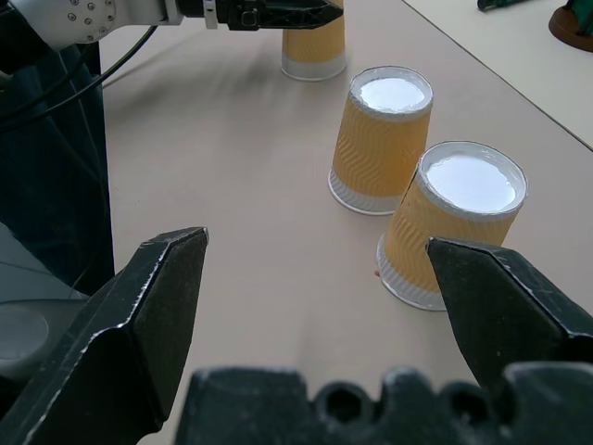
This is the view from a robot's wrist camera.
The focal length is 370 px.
**Distance of the point at (134, 311) from the lens? No need to be exact.**
~6cm

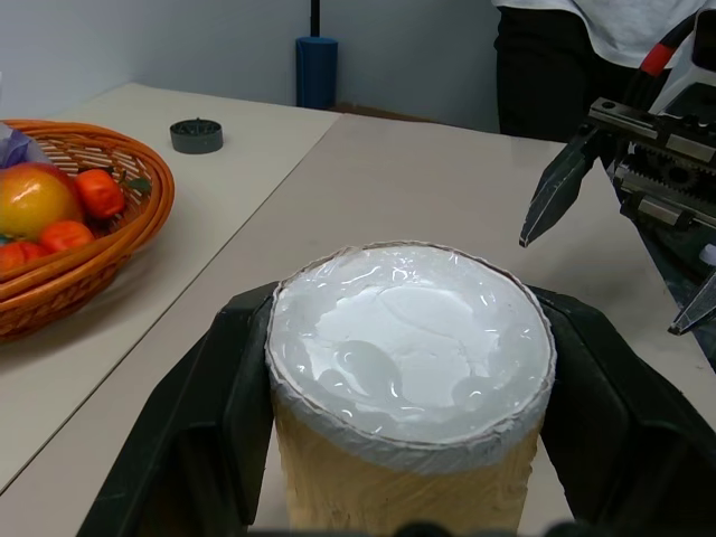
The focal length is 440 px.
**Distance of the point at (317, 386) from the lens? No need to be exact.**
~7cm

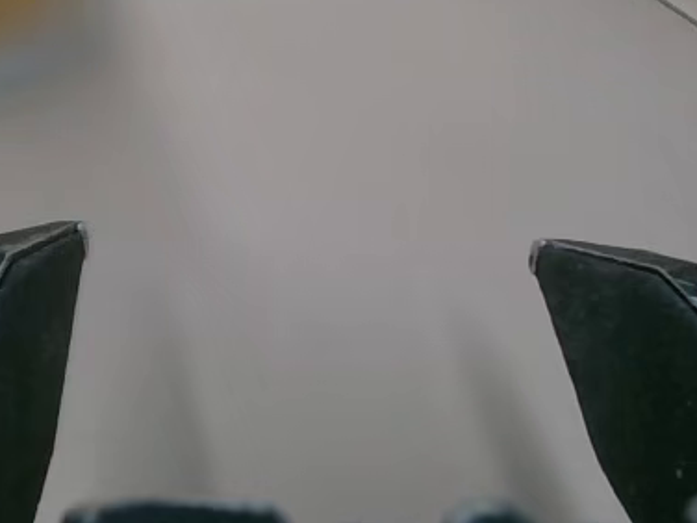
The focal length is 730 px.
**Distance of the point at (610, 388) from the lens? No need to be exact.**
~9cm

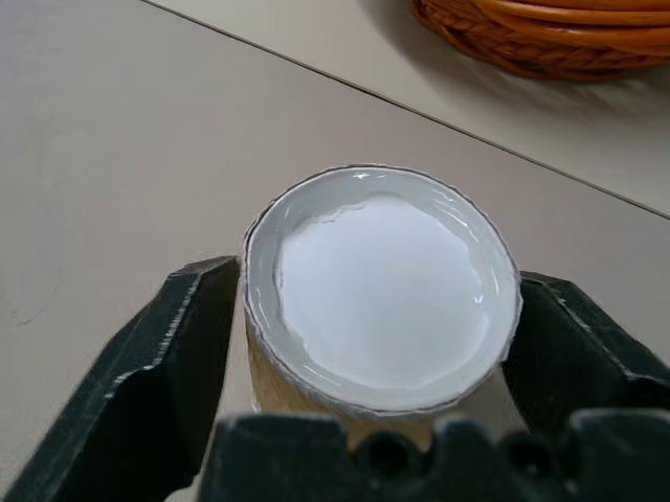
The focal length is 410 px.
**Distance of the point at (294, 200) from the lens? No need to be exact.**
~9cm

